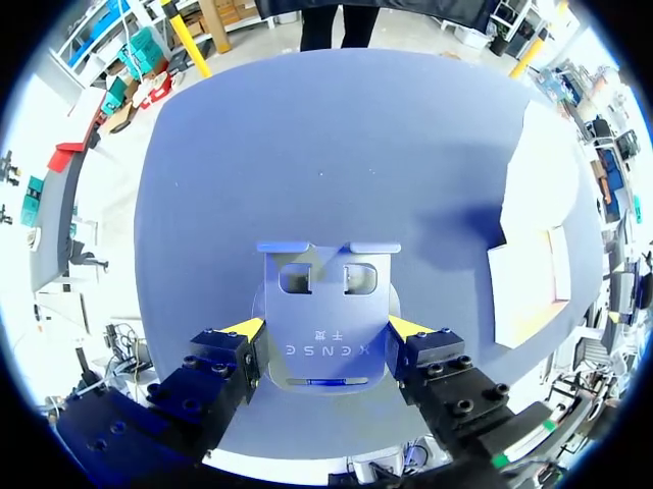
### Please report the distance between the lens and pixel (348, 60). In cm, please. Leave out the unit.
29.0

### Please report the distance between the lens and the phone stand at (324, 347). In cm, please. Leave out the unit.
10.0

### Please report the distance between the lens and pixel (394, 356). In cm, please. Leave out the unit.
8.8

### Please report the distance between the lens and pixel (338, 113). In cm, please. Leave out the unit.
26.8

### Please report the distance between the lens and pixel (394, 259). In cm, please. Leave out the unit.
23.7

